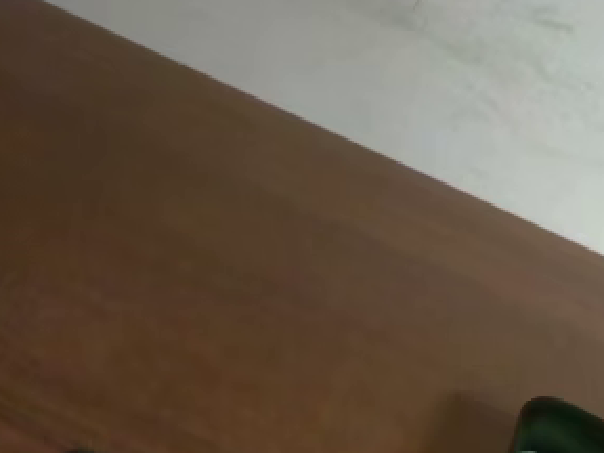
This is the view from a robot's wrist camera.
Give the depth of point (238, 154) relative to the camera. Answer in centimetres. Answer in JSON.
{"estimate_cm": 55.8}
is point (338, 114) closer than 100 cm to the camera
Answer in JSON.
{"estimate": true}
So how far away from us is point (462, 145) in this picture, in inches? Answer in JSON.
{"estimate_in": 24.3}
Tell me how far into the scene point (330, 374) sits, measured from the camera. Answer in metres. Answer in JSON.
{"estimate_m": 0.367}
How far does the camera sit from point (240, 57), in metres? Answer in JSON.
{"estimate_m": 0.667}
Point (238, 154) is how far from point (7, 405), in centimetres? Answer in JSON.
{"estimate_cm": 29.5}
